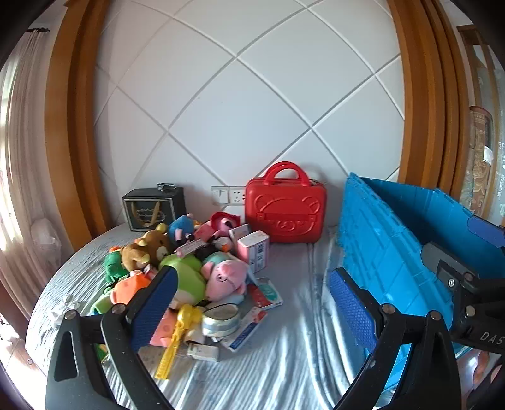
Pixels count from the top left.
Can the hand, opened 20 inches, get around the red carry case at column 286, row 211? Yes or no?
Yes
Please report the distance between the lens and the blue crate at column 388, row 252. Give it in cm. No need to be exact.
26
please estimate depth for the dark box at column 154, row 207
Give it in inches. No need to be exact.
29
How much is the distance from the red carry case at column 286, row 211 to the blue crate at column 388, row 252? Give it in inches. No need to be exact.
17
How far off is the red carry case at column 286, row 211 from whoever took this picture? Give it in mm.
669
